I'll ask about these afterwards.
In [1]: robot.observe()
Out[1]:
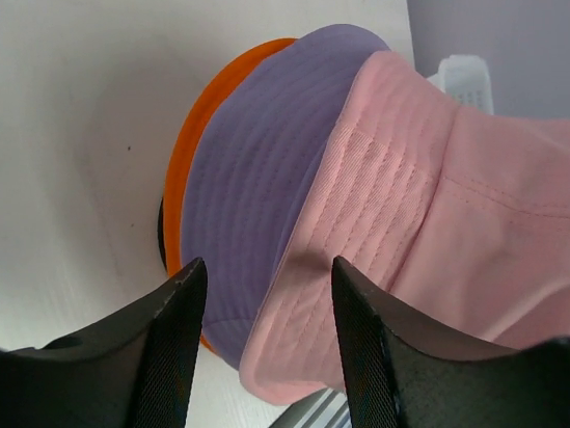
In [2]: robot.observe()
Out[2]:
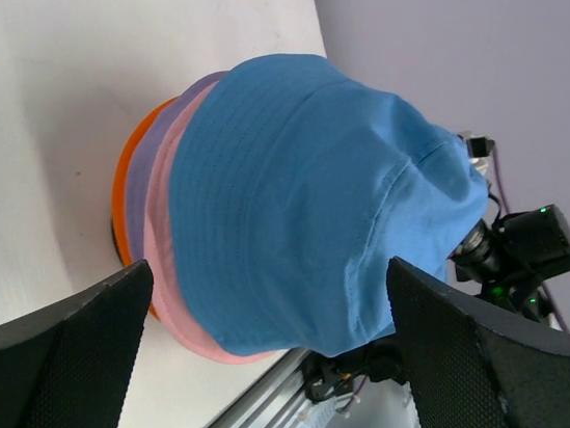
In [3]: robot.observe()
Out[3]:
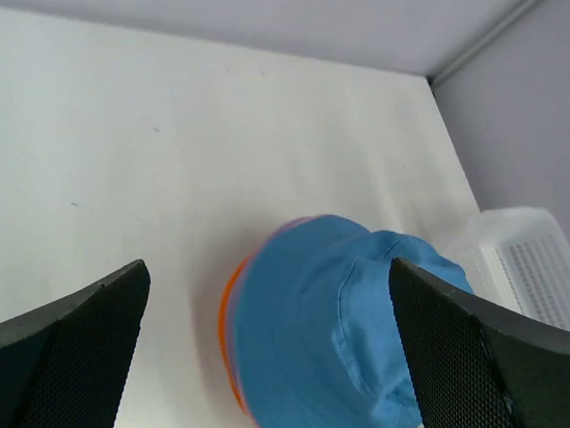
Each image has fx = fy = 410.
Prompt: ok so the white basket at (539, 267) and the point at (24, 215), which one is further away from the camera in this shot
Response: The white basket at (539, 267).

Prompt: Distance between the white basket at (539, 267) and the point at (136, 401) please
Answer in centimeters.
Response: 73.6 centimetres.

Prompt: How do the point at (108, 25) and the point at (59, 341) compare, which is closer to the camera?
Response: The point at (59, 341).

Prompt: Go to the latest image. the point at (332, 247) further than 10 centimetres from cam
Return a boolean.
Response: True

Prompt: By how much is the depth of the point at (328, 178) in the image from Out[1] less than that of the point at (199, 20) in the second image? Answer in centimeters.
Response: 36.4 centimetres.

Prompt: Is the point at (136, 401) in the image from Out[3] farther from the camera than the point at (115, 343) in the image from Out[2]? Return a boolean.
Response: True

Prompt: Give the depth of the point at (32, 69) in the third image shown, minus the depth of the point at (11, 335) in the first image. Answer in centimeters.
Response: 28.1 centimetres.

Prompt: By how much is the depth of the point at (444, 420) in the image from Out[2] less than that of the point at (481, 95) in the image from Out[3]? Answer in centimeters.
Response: 79.3 centimetres.

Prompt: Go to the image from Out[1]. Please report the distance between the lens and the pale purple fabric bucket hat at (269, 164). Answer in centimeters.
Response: 17.0 centimetres.

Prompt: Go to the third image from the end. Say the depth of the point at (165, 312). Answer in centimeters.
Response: 9.4 centimetres.

